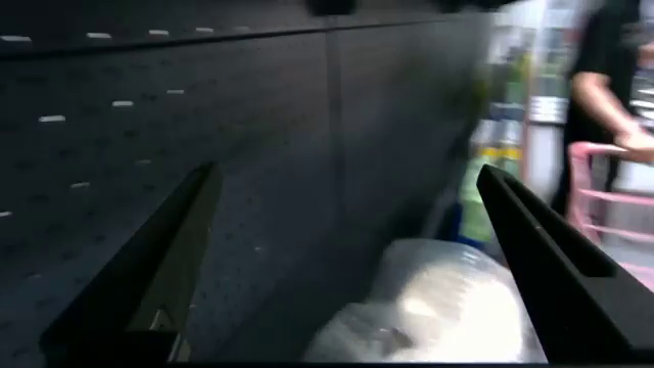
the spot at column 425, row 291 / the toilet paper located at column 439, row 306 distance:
0.013 m
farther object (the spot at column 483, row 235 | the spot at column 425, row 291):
the spot at column 483, row 235
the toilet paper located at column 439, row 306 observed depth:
0.197 m
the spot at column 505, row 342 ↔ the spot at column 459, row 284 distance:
0.038 m
